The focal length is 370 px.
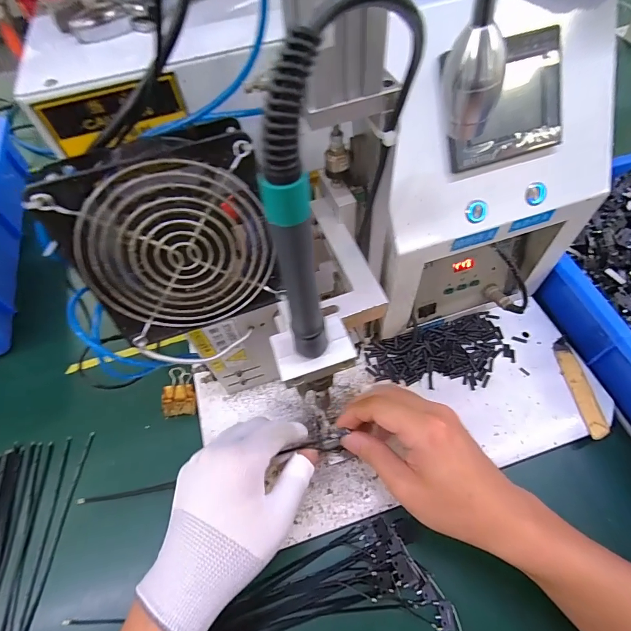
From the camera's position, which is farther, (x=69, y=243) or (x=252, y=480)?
(x=252, y=480)

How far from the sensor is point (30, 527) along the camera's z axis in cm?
35.4

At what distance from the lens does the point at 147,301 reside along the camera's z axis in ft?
0.797

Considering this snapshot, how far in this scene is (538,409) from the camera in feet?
1.180

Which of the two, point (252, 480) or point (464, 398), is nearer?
point (252, 480)

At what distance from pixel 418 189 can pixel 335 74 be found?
121 mm

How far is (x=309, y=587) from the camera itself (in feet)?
1.019

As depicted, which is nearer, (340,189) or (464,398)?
(340,189)

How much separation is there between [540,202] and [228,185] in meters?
0.243

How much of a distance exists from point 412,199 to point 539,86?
0.116 metres

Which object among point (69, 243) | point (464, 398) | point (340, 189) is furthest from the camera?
point (464, 398)

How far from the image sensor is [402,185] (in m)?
0.265

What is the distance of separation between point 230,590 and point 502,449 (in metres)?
0.258

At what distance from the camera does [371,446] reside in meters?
0.301

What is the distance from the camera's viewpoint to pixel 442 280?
0.382m

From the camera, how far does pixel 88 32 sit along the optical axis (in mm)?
238

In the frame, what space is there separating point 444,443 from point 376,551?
0.431 feet

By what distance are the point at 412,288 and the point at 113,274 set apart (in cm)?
23.6

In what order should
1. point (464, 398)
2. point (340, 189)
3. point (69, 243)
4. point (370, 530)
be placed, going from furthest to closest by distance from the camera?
point (464, 398)
point (370, 530)
point (340, 189)
point (69, 243)

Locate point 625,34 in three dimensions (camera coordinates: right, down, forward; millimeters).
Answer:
(637, -579, 753)

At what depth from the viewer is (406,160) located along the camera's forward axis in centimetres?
25.9

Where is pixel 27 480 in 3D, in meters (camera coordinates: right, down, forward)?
(-0.297, 0.170, 0.377)

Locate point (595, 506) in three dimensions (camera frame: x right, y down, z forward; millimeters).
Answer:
(259, 176, 338)
